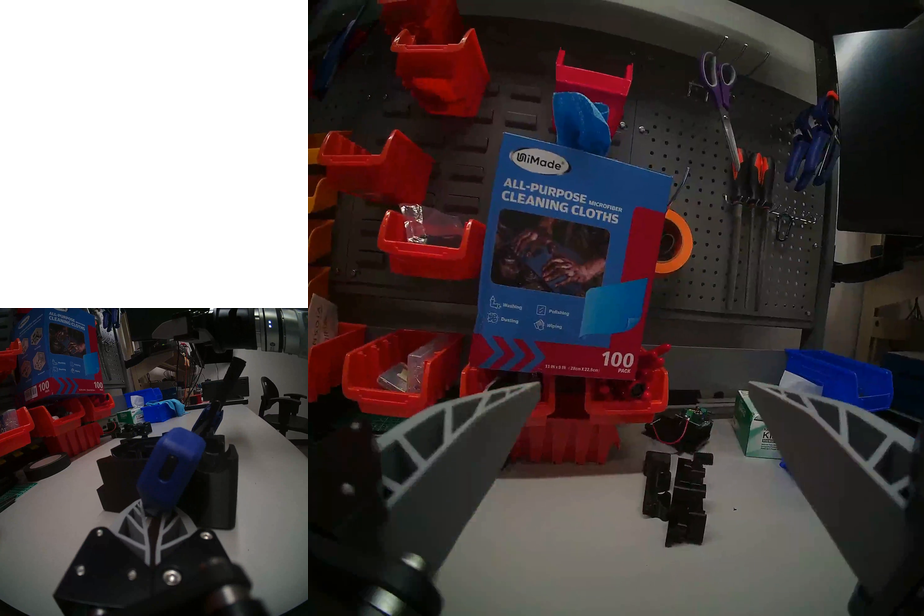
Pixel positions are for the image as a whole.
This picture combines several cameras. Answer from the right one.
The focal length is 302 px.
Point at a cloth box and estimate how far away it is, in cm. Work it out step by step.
Location: (566, 258)
Edge pixels: (547, 373), (587, 153)
Apparent span = √((587 - 547)² + (373 - 153)²) = 224 px
True span ≈ 23.4 cm
Depth = focal length × true span / apparent span = 302 × 23.4 / 224 = 31.5 cm
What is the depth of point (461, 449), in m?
0.07
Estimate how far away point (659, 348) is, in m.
0.41
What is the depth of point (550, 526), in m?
0.29
